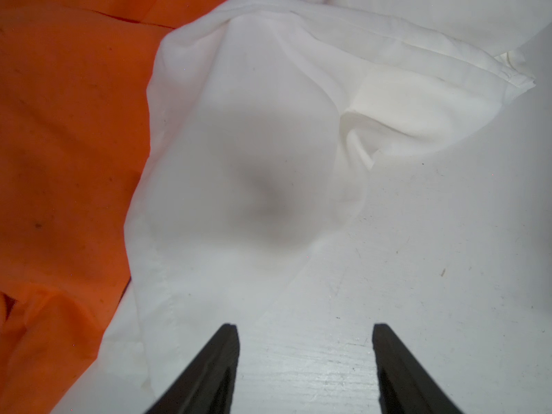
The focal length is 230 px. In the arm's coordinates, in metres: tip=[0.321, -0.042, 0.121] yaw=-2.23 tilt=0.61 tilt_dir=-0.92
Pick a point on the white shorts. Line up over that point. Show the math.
White shorts: pixel (248, 143)
Spot straight below the gripper: (287, 282)
Offset right in the picture ≈ -0.030 m
Offset up in the picture ≈ 0.093 m
Picture right, in the arm's axes = (cos(yaw), sin(yaw)) = (cos(-2.23), sin(-2.23)) = (-0.612, -0.790)
Picture up, in the arm's axes = (-sin(yaw), cos(yaw)) = (0.790, -0.612)
Move = offset right * picture right + offset up * picture up = -0.030 * (-0.612, -0.790) + 0.093 * (0.790, -0.612) = (0.092, -0.033) m
Goal = tip + move = (0.321, -0.042) + (0.092, -0.033) = (0.413, -0.075) m
Distance to move = sqrt(0.092^2 + (-0.033)^2) = 0.098 m
Lined up before the move (within 0.02 m)? 0.098 >= 0.02, so no
